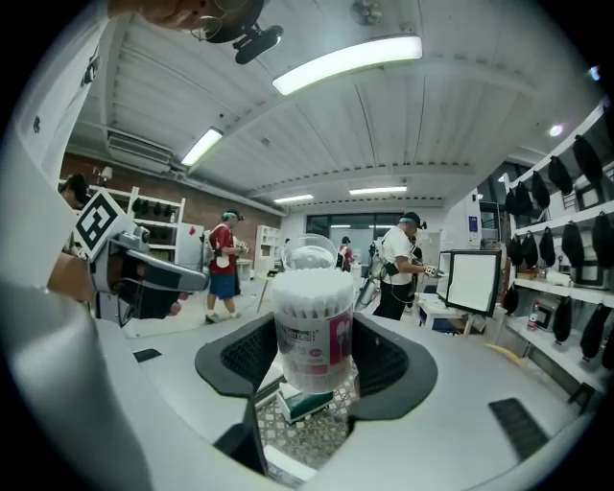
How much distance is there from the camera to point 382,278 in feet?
4.510

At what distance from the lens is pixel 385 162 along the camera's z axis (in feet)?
7.571

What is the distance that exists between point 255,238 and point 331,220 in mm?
2698

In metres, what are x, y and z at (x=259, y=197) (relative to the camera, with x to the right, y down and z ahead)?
(-1.751, -1.587, 4.494)

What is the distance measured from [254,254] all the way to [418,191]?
207.02 inches

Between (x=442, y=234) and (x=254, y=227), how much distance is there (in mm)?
5679

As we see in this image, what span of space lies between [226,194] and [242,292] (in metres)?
2.634

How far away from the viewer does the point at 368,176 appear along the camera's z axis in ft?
8.461

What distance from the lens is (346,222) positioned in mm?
4788

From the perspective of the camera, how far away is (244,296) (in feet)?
10.052

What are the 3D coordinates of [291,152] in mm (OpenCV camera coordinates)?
(-389, -1672, 2355)

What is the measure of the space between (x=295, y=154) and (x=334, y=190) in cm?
173.2

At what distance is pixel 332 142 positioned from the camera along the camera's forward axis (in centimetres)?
200.7

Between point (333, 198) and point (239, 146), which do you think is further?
point (333, 198)

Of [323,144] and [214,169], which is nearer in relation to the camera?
[323,144]

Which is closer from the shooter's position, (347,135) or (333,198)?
(347,135)

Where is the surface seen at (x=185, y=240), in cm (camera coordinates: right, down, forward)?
(-261.8, -10.1, 243.0)

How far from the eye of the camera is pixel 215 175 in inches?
120.90

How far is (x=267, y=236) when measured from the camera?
5021mm

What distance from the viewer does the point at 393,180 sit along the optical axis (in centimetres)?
286.9

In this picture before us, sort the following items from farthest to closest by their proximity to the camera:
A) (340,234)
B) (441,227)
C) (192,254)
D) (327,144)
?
1. (340,234)
2. (441,227)
3. (192,254)
4. (327,144)

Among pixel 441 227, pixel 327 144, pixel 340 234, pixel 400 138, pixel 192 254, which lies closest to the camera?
pixel 400 138

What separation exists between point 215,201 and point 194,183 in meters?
0.821

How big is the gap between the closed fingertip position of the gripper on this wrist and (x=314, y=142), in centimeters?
258.3

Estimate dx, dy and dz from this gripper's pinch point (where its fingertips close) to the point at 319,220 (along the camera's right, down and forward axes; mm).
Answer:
(273, -961, 5083)

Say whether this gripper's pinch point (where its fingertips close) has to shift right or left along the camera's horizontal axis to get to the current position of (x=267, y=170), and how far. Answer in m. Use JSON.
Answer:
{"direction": "left", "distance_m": 1.011}
